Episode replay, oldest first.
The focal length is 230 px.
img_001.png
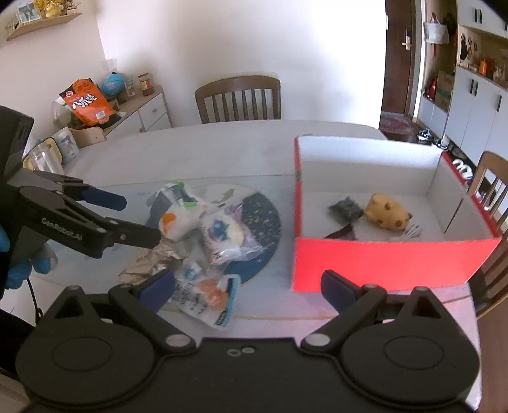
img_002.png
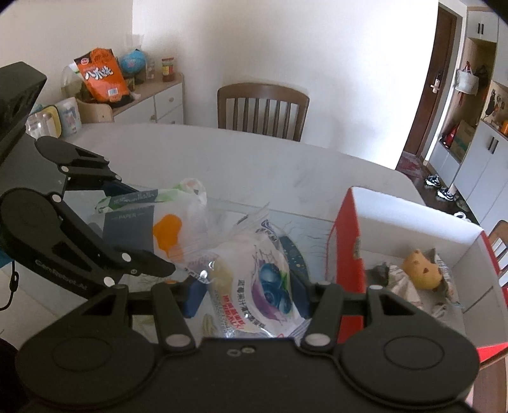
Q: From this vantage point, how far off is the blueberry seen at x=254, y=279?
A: About 10 cm.
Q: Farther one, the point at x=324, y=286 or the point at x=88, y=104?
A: I think the point at x=88, y=104.
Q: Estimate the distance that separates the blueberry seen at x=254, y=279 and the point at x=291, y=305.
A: Looks like 2 cm.
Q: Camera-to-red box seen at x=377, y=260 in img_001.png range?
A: Looks like 20 cm.
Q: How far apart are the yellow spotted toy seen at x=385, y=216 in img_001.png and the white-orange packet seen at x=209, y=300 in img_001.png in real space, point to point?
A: That's roughly 26 cm.
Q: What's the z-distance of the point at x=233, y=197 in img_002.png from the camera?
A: Looks like 39 cm.
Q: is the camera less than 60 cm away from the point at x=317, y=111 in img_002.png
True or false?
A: False.
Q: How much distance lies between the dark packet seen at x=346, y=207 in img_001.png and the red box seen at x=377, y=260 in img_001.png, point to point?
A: Looks like 14 cm.
